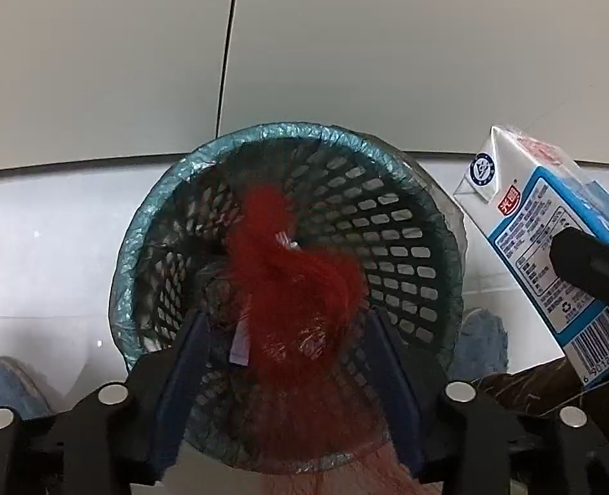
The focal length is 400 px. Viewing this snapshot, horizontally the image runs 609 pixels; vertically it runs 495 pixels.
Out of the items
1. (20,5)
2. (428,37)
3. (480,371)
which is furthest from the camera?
(480,371)

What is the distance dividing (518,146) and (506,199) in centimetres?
2.2

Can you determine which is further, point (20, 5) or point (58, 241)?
point (58, 241)

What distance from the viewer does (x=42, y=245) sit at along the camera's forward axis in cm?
47.3

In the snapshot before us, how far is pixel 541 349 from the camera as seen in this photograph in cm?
66.2

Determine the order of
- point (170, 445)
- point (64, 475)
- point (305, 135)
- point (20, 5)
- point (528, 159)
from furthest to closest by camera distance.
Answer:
point (305, 135) > point (20, 5) > point (528, 159) > point (170, 445) > point (64, 475)

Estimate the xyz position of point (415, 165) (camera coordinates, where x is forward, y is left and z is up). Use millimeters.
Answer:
(338, -99, 72)

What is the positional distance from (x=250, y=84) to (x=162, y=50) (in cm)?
8.6

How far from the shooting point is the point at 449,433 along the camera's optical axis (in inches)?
2.77

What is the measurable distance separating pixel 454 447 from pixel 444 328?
0.277 meters

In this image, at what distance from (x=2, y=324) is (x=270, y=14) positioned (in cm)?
53.6

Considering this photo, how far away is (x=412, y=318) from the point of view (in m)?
0.375

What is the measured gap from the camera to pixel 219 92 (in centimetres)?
31.7

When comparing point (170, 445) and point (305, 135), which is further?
point (305, 135)

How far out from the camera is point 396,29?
0.813ft

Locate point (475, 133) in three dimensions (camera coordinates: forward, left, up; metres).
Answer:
(0.466, -0.223, 0.144)

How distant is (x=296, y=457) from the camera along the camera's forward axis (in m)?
0.278

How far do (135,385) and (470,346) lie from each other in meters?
0.581

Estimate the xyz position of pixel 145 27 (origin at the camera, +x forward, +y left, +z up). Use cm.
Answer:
(21.3, 10.2, 14.2)

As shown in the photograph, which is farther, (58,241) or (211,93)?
(58,241)

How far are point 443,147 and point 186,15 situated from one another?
0.403 meters

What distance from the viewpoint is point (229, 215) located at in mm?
425

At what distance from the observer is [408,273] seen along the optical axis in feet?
1.255
